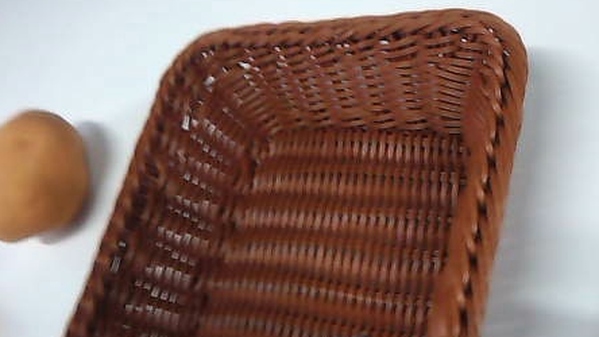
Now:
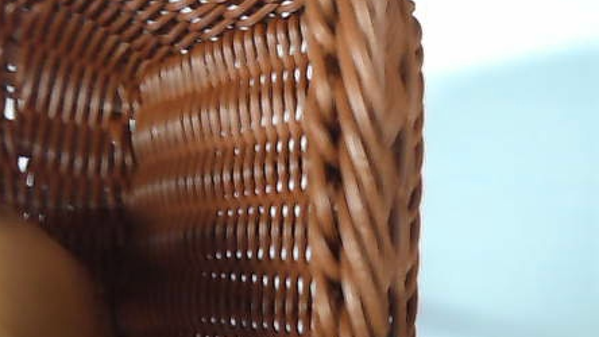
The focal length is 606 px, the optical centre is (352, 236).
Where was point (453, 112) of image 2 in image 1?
hidden
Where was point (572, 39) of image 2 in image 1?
[302, 0]
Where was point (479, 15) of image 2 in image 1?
out of view
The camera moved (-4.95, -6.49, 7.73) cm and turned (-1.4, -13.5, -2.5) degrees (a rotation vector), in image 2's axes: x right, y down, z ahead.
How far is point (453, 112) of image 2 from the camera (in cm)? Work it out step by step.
Match in image 1: hidden, so can't triangulate
Estimated depth ≈ 36.0 cm
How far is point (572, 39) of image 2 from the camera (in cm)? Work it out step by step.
Match in image 1: (302, 0)
Lens distortion: small
Corrected for the turn = (302, 0) rotated by (1.4, 13.5, 2.5) degrees = (457, -19)
Disparity in x = 457 - 572 = -115 px
Pixels from centre = 457 - 352 = 105 px
Depth = (focal length · move right - pixels from centre · move ahead) / disparity = (606 · (-4.95) - 105 · 7.73) / (-115) = (-2999.7 - 811.65) / (-115) = -3811.35 / (-115) = 33.1 cm
